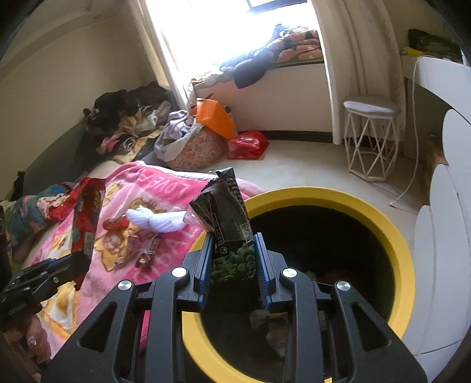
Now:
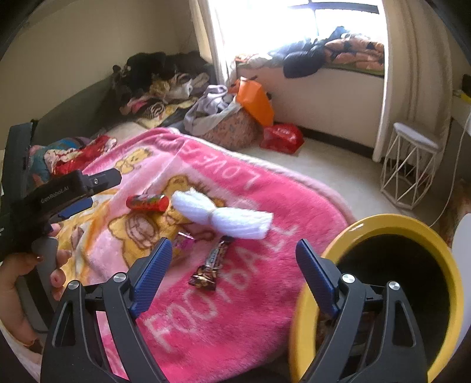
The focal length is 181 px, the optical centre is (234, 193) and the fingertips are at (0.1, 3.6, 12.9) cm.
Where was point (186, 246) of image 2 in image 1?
[135, 244]
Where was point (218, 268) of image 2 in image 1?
[152, 253]
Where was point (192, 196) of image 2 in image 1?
[139, 210]
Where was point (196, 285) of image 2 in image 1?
[139, 267]
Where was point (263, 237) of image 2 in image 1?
[181, 228]
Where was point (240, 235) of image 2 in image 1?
[165, 230]
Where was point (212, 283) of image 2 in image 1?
[149, 264]
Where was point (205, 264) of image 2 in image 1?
[144, 252]
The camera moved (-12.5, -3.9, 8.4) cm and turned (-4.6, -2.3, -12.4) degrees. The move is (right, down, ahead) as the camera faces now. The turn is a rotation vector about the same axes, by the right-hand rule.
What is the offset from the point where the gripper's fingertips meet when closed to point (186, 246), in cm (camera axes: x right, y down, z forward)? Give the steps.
Same point in image 1: (135, 244)
Lens distortion: too large to triangulate
Estimated depth ≈ 22.6 cm
Right of the camera ≈ -6.3 cm
Down from the camera ≈ 7.0 cm
From the fingertips = (right, down, depth) - fingertips = (-6.3, 7.0, 22.6) - (0.1, 3.6, 12.9) = (-6.4, 3.4, 9.7) cm
Between the fingers? no
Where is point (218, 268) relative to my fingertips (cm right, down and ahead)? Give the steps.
Same point in image 1: (152, 253)
Lens distortion: too large to triangulate
Estimated depth ≈ 20.0 cm
Right of the camera ≈ -1.8 cm
Down from the camera ≈ 8.8 cm
From the fingertips = (right, down, depth) - fingertips = (-1.8, 8.8, 20.0) - (0.1, 3.6, 12.9) = (-1.9, 5.2, 7.1) cm
Between the fingers? no
